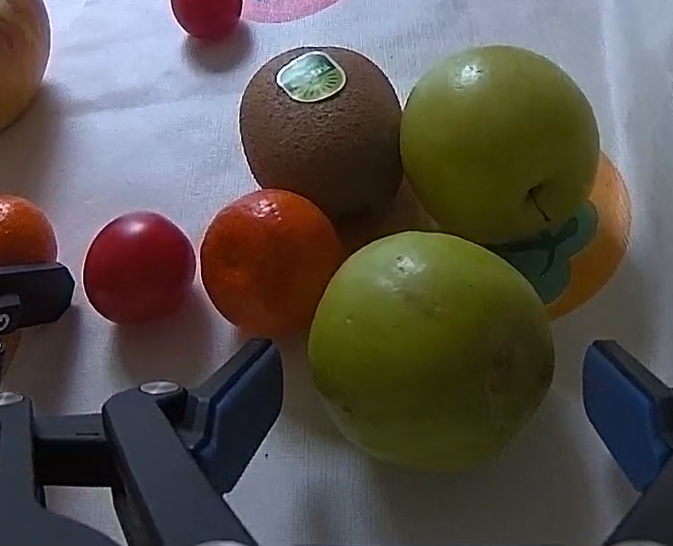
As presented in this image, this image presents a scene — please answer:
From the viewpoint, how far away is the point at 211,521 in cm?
6.9

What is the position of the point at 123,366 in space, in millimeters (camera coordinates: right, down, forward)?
(-61, 28, 199)

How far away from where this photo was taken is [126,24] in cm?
30.5

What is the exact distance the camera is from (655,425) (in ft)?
0.31

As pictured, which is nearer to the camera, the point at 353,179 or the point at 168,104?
the point at 353,179

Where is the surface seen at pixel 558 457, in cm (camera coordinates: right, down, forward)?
(5.2, 4.5, 16.1)

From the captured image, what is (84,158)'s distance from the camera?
0.25 meters

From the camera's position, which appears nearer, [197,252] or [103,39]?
[197,252]

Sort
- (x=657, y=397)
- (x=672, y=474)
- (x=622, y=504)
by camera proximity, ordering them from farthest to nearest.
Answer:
(x=622, y=504) → (x=657, y=397) → (x=672, y=474)

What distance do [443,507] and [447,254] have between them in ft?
0.22

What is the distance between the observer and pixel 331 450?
17.5 centimetres

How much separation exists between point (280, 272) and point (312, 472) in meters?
0.05

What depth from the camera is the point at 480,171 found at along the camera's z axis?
176mm

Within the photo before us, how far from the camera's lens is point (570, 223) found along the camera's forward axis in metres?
0.20

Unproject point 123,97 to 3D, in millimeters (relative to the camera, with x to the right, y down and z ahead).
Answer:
(-87, -68, 272)

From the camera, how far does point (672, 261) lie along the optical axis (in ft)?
0.55

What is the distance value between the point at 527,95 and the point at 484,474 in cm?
9.5

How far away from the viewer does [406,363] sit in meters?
0.12

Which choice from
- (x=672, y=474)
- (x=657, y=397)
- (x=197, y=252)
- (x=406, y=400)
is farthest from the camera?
(x=197, y=252)

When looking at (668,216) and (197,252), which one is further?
(197,252)

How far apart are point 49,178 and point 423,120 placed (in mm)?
146

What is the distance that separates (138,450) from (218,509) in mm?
17
